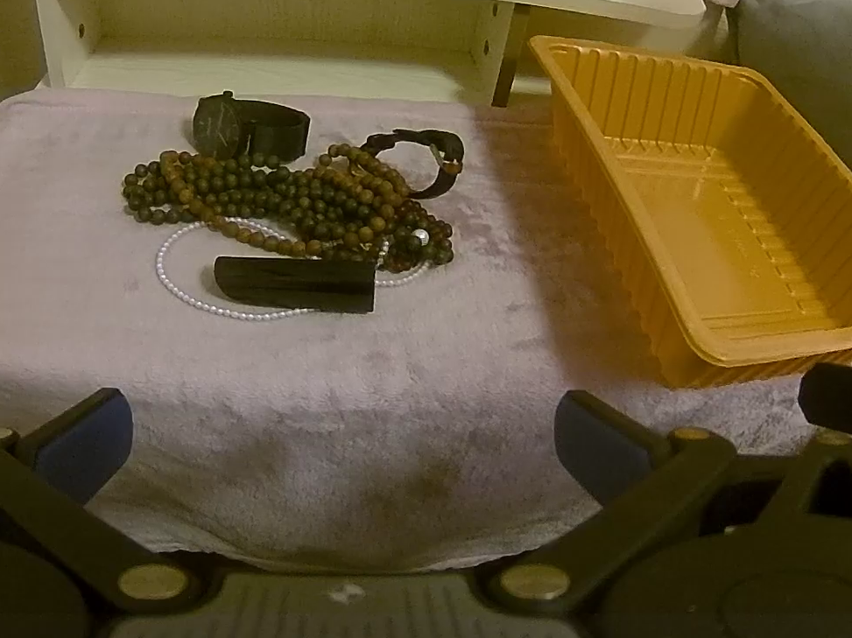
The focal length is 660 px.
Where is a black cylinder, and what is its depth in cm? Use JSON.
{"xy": [296, 285], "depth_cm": 29.9}
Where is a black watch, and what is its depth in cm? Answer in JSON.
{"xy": [244, 123], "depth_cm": 37.1}
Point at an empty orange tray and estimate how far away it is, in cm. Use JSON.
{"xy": [755, 320], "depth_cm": 32.5}
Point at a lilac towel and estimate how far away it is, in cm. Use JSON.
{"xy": [221, 409], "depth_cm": 27.0}
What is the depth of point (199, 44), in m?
0.51
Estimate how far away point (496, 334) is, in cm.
30.4
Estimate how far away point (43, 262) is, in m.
0.31
